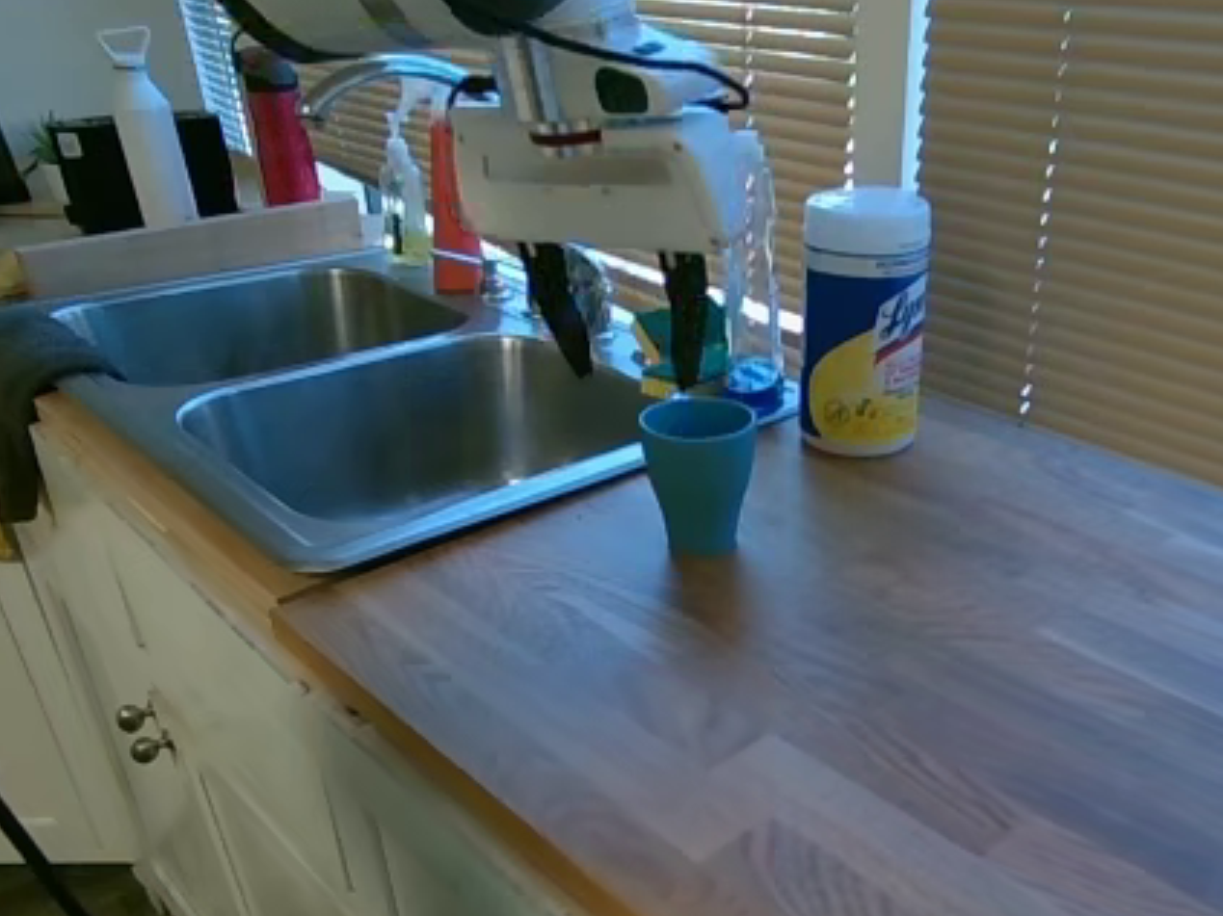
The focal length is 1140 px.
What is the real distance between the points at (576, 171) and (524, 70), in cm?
6.8
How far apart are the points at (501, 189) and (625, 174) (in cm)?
9.7
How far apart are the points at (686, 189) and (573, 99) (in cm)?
7.5
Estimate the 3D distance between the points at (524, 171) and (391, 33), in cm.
14.7
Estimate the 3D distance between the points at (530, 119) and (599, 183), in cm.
5.2
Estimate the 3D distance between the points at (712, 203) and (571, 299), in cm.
15.5
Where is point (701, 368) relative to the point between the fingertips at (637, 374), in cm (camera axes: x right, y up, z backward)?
4.4, -0.1, 2.1
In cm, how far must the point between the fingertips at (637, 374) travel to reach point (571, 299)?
6.4
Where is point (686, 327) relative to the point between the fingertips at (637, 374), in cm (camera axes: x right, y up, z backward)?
3.7, 1.7, 5.5
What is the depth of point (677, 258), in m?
0.681
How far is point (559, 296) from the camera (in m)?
0.746
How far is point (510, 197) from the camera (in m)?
0.710
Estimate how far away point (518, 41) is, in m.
0.611
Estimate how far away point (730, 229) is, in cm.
64.9
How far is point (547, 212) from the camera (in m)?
0.701
